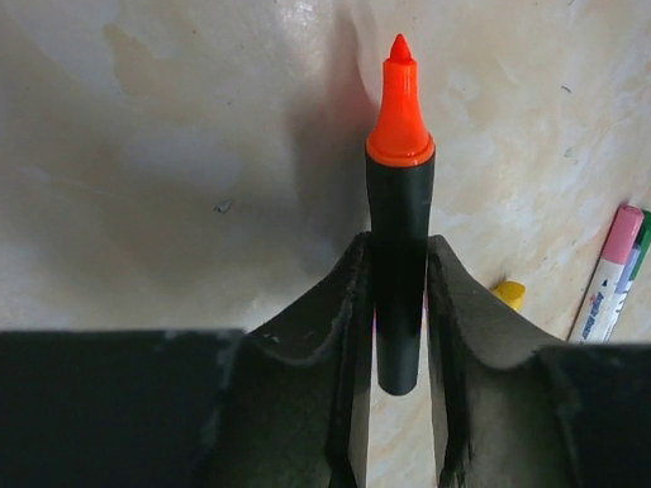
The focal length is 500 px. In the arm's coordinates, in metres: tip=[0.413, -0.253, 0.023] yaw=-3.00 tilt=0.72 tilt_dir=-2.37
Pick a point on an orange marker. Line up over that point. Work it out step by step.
Orange marker: at (402, 216)
Going straight down, the gripper lands at: (386, 234)
Gap right in the image: about -0.014 m (measured in the arm's xy plane; from this camera angle, the point appears right of the landing spot)
Gap up in the image: about 0.025 m
Image right, in the arm's axes = (cos(yaw), sin(yaw)) = (cos(-3.00), sin(-3.00)) = (-0.990, -0.141)
Image up, in the arm's axes = (-sin(yaw), cos(yaw)) = (0.141, -0.990)
Move = gap right * image right + gap up * image up = -0.014 * (-0.990, -0.141) + 0.025 * (0.141, -0.990) = (0.017, -0.023) m
Target = tip + move = (0.413, -0.253) + (0.017, -0.023) = (0.430, -0.276) m
Length of the move = sqrt(0.017^2 + (-0.023)^2) = 0.029 m
Lined up before the move (within 0.02 m)? 0.029 >= 0.02, so no
